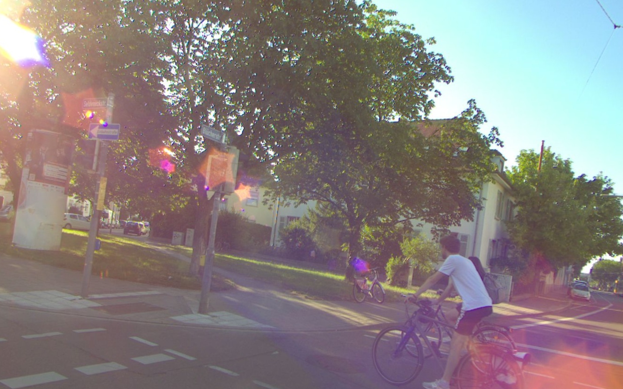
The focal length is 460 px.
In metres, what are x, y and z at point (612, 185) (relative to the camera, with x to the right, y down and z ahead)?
(26.10, -0.64, 42.22)

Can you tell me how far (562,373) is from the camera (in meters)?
8.02

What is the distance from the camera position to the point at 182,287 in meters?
11.2

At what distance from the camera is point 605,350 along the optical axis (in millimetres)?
11893

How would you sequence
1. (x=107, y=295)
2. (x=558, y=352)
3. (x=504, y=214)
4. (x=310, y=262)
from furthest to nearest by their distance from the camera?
(x=504, y=214) > (x=310, y=262) > (x=558, y=352) > (x=107, y=295)

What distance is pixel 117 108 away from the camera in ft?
39.1

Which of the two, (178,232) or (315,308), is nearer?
(315,308)

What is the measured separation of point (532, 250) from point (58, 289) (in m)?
31.5

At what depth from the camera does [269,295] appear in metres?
12.7

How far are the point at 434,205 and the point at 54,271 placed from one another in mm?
13501

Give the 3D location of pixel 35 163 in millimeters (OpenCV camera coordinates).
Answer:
(-8400, -934, 13614)

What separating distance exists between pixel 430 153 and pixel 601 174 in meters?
33.7

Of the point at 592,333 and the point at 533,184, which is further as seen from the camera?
the point at 533,184

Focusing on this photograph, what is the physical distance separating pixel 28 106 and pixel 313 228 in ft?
68.5

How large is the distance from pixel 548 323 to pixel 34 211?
18342mm

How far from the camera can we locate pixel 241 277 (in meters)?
17.0

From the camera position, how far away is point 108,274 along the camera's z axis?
11.4 metres

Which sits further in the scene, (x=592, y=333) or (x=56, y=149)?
(x=592, y=333)

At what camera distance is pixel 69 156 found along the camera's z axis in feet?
46.7

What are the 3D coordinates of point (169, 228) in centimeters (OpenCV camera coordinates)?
(-1319, 308, 4181)

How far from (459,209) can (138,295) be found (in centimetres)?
1349

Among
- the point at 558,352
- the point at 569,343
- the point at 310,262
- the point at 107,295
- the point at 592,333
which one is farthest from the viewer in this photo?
the point at 310,262

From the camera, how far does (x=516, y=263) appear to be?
31.1m
